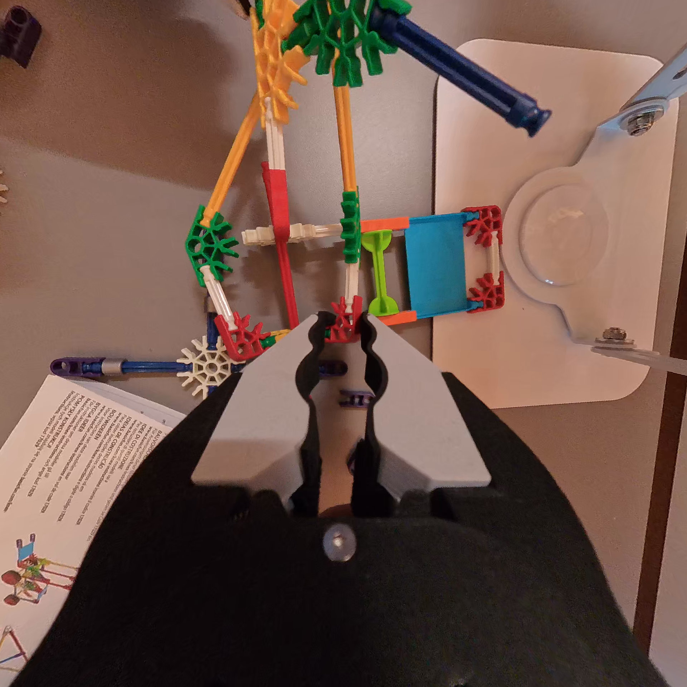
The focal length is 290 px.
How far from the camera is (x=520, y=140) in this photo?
7.14 inches

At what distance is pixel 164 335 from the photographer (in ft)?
0.555

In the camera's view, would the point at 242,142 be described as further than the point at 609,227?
No

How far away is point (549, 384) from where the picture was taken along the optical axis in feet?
0.669

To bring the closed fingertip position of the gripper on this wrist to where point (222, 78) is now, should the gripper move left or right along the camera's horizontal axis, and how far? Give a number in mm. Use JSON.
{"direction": "left", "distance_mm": 67}

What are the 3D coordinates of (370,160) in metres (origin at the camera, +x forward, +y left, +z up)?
(0.174, -0.016, 0.110)

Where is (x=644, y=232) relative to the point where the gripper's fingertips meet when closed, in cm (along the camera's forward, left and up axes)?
(4.6, -20.7, 6.2)

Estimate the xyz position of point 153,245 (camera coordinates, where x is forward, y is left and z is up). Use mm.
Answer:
(163, 107, 55)

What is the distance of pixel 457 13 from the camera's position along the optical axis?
0.170 m

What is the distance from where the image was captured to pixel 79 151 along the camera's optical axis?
15.3 cm

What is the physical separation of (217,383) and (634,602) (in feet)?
1.244

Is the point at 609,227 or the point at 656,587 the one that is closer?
the point at 609,227

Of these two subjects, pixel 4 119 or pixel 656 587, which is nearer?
pixel 4 119

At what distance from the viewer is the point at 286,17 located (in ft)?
0.299

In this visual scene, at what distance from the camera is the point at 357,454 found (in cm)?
19.1

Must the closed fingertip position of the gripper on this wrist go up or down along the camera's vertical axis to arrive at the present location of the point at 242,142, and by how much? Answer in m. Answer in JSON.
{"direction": "up", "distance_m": 0.078}

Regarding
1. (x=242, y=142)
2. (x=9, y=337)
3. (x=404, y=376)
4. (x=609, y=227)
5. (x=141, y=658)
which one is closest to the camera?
(x=141, y=658)

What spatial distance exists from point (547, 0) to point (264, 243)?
0.755ft

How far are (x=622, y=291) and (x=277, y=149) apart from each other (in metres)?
0.241

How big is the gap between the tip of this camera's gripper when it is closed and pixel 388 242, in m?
0.051

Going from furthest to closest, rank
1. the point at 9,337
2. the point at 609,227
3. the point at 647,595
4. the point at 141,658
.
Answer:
the point at 647,595
the point at 609,227
the point at 9,337
the point at 141,658

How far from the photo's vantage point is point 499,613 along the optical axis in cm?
4.2

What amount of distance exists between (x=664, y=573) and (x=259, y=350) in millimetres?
378

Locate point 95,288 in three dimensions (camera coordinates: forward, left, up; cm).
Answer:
(16.1, 13.9, 3.1)

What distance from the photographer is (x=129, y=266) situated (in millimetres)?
162

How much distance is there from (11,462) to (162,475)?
6.20 inches

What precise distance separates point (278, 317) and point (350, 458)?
4.09 inches
